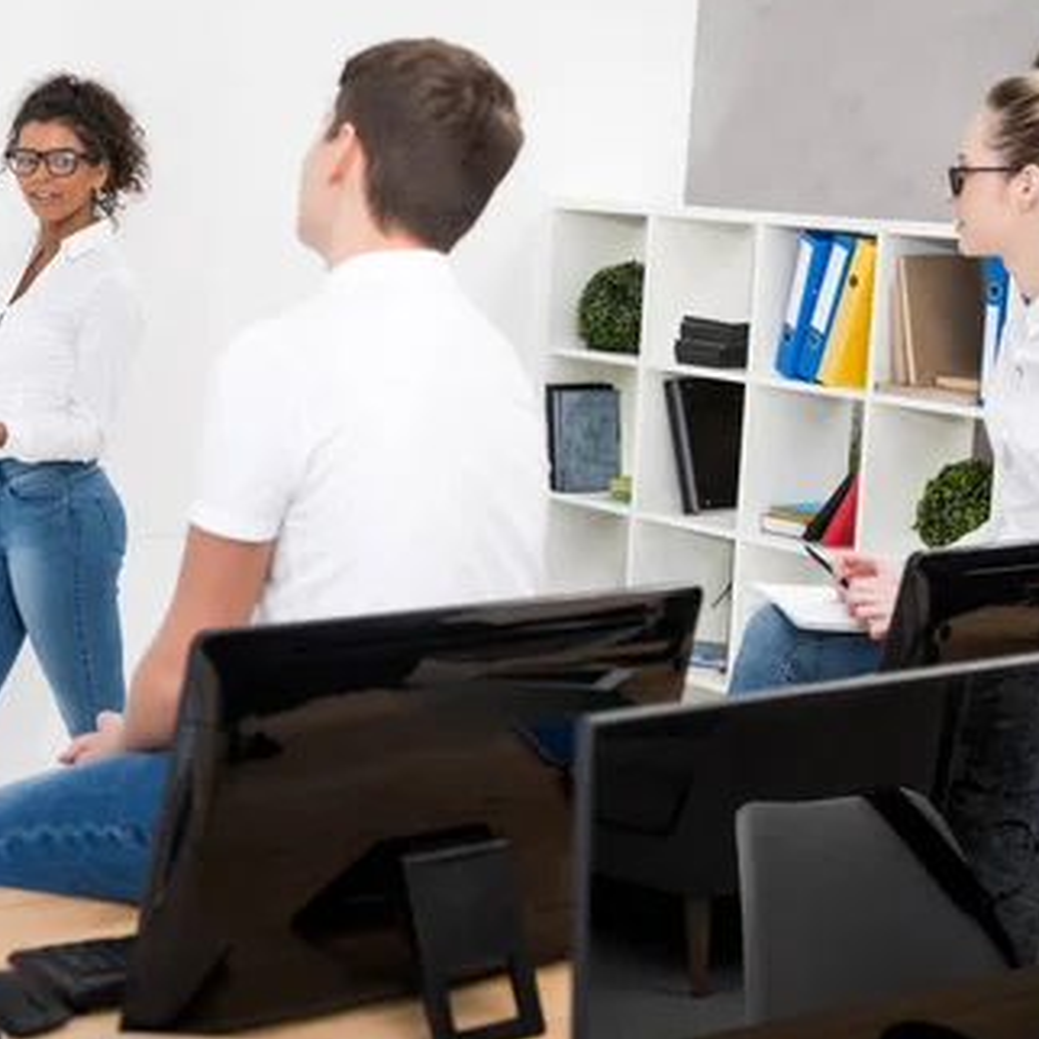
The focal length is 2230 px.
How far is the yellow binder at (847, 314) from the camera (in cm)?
539.1
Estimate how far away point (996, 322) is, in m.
5.086
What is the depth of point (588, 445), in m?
6.162
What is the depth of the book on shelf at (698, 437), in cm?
592.6
